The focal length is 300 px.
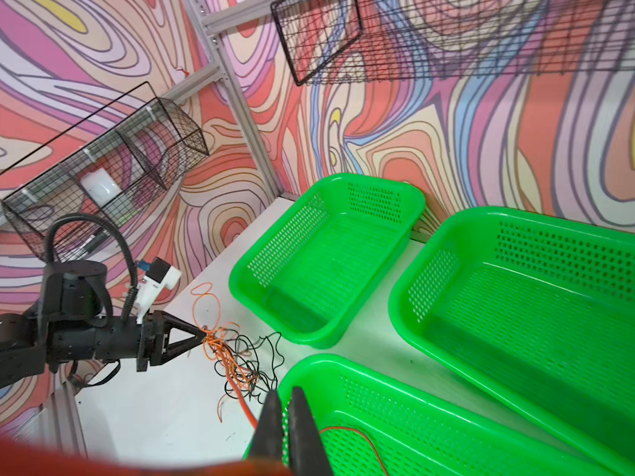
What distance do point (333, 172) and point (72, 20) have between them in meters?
0.606

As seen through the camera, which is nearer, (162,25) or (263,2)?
(263,2)

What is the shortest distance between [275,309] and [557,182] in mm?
501

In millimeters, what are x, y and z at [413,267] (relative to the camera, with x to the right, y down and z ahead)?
(144, 43, 481)

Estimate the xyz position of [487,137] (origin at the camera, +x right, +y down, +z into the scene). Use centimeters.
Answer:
(25.0, -14.1, 47.9)

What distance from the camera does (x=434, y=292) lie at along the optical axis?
1.697 ft

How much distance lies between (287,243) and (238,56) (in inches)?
17.46

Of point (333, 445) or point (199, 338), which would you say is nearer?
point (333, 445)

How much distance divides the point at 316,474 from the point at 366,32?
562 millimetres

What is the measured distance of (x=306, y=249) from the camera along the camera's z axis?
27.93 inches

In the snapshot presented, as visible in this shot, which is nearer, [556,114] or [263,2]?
[556,114]

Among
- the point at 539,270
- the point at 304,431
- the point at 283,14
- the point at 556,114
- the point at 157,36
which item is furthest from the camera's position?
the point at 157,36

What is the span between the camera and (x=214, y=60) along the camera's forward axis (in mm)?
705

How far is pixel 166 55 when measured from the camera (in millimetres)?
638

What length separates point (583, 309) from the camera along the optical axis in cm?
46.8

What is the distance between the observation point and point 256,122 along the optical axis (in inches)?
32.54

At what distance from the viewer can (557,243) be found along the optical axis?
1.551 ft

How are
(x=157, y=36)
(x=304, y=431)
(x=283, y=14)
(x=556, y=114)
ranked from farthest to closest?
(x=157, y=36), (x=283, y=14), (x=556, y=114), (x=304, y=431)

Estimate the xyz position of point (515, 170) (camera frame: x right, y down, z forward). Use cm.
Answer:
(29.0, -9.5, 48.3)

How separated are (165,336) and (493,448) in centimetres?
41.6

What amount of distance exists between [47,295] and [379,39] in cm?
57.8

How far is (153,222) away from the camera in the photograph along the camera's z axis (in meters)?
0.719

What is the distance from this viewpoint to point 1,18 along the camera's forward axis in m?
0.436
